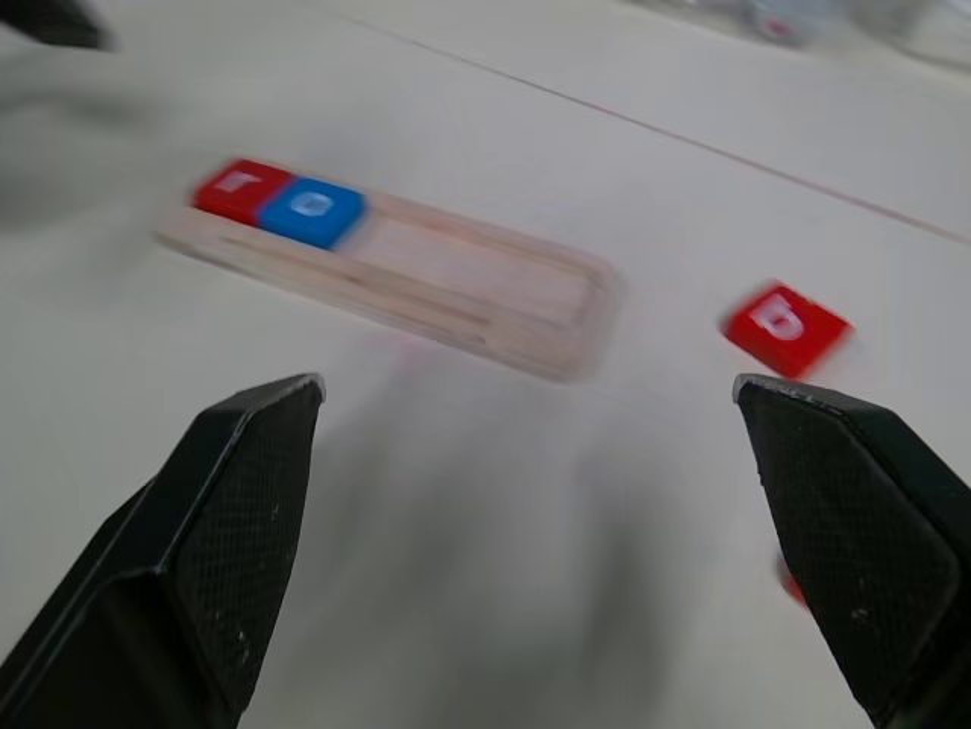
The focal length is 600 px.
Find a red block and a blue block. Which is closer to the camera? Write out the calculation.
Red block: pixel (780, 327), depth ≈ 20.7 cm
Blue block: pixel (311, 211), depth ≈ 23.5 cm
Depths: 20.7 < 23.5
Closer: red block
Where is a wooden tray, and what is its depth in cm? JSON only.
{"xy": [510, 296], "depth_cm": 21.8}
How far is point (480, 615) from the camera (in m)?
0.139
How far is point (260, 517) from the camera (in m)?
0.075
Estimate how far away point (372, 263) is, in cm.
22.5
